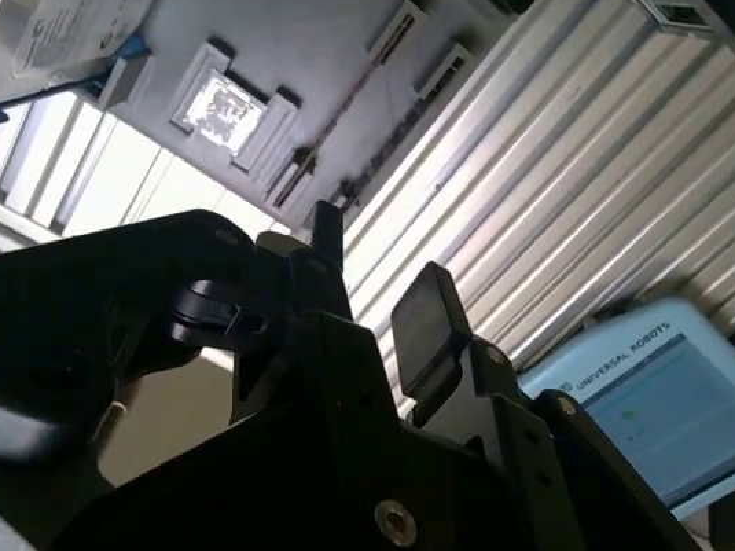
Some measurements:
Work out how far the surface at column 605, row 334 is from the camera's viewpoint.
about 15.4 inches
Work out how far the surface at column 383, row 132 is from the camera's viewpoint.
about 13.4 inches
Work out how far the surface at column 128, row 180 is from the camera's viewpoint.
about 14.1 inches
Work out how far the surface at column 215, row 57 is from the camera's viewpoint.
about 12.2 inches
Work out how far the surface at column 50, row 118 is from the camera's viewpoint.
about 13.3 inches
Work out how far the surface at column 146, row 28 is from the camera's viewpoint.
about 12.1 inches
